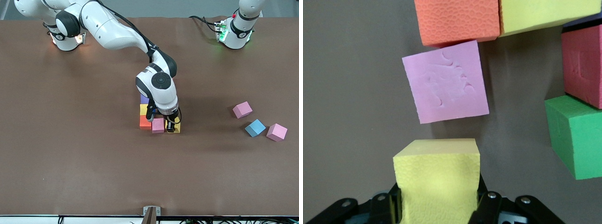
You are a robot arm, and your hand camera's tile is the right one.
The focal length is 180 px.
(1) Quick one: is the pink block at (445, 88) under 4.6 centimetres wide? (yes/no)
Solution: No.
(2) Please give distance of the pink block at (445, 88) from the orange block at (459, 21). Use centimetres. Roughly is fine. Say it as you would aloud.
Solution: Five centimetres.
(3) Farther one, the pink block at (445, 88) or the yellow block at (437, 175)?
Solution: The pink block.
